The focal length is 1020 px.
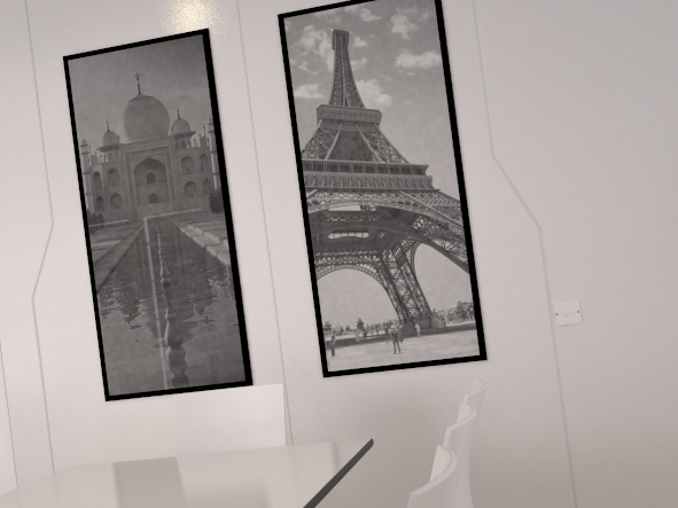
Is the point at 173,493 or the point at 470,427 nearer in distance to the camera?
the point at 470,427

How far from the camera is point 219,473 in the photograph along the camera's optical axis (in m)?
3.29

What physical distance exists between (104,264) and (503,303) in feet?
6.52

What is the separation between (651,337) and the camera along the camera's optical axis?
4645 millimetres

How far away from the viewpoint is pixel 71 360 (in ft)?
16.9

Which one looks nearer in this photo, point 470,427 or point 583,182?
point 470,427

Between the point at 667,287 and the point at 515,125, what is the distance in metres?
1.00

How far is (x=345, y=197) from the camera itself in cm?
489

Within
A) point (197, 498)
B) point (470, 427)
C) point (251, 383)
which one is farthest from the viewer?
point (251, 383)

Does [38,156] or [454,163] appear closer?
[454,163]

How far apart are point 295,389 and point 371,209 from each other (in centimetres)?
95

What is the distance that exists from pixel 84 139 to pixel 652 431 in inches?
122

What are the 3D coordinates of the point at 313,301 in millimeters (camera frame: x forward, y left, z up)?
(4923, 123, -228)

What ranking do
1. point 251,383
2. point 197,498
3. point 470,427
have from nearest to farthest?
point 470,427 < point 197,498 < point 251,383

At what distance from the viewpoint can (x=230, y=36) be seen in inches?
198

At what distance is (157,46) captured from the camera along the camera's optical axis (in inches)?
200

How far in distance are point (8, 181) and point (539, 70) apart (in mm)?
2721

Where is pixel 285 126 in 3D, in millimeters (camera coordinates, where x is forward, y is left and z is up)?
(4978, 264, 619)

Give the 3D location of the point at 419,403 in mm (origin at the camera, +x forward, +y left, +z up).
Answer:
(4825, -380, -708)

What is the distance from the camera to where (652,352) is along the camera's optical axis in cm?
464

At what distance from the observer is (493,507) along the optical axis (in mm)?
4750

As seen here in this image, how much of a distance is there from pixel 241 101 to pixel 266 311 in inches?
40.9

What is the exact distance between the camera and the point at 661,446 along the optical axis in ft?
15.2
